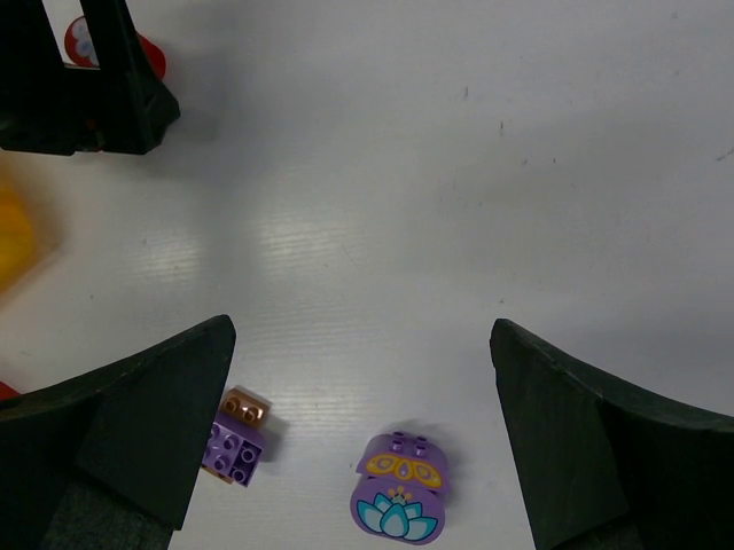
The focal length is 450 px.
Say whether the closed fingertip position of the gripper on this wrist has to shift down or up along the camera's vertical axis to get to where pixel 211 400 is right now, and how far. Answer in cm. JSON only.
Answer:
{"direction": "down", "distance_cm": 1.9}

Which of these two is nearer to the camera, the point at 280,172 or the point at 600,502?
the point at 600,502

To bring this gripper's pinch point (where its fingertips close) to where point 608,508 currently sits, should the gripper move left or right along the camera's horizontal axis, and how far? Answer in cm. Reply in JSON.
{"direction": "right", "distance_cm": 4.4}

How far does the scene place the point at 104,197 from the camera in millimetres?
360

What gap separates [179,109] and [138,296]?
0.495 ft

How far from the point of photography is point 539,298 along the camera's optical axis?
1.034 ft

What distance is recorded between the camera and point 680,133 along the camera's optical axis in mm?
305

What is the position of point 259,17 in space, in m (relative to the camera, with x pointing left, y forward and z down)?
(0.089, 0.345, -0.197)

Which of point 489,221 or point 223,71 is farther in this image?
point 223,71

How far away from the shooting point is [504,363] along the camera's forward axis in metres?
0.134

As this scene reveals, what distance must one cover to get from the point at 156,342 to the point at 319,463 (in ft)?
0.519

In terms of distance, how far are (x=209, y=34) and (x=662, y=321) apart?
39.6cm

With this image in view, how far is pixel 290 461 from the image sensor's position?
0.337 metres

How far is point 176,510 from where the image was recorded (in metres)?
0.110

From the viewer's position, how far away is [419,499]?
0.293 metres

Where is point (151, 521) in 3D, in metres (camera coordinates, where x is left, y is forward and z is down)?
(0.050, 0.099, 0.055)

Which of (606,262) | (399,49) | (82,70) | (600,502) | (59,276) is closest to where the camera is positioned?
(600,502)

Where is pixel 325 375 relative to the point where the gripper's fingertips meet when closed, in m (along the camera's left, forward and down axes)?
(0.032, 0.185, 0.058)

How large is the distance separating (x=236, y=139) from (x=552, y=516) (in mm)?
328

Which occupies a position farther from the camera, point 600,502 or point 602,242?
point 602,242

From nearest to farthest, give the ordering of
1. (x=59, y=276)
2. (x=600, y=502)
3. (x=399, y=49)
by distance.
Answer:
(x=600, y=502)
(x=399, y=49)
(x=59, y=276)

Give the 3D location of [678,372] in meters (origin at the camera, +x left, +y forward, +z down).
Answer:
(-0.206, 0.303, 0.068)

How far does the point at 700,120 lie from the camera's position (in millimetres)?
303

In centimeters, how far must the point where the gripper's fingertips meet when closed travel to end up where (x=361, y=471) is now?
18.9

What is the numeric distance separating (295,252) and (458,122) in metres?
0.153

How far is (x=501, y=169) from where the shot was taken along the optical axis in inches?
12.59

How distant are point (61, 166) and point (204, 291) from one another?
0.533ft
